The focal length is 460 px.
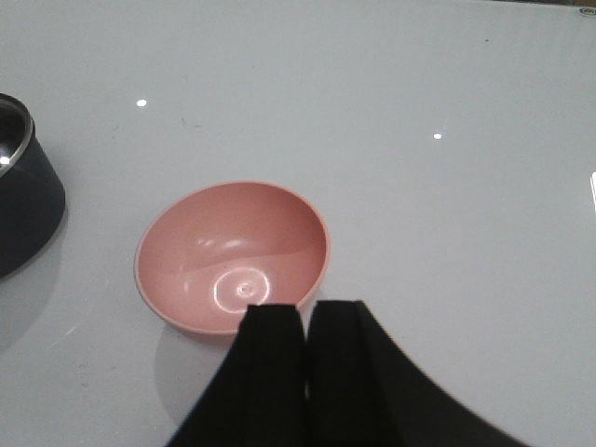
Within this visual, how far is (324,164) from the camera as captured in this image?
466 millimetres

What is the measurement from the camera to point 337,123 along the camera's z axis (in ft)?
1.68

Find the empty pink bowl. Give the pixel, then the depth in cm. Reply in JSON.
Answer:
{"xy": [234, 256], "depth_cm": 36.8}

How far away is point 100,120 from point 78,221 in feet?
0.53

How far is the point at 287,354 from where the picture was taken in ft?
0.29

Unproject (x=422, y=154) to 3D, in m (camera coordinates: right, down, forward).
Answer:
(0.130, -0.060, 0.470)

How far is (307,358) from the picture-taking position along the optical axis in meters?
0.09

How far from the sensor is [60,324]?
353 mm

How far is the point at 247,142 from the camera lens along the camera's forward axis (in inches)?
19.55

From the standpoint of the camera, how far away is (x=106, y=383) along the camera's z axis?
0.32 m

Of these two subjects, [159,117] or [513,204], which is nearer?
[513,204]

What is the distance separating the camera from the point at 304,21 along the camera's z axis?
691 mm

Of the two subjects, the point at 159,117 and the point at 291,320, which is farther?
the point at 159,117

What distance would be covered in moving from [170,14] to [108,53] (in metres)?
0.14

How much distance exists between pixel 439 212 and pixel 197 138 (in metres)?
0.27

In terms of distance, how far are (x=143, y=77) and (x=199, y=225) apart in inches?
12.84

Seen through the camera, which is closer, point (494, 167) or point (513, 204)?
point (513, 204)

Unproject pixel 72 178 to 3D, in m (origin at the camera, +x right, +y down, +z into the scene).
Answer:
(-0.225, -0.035, 0.467)
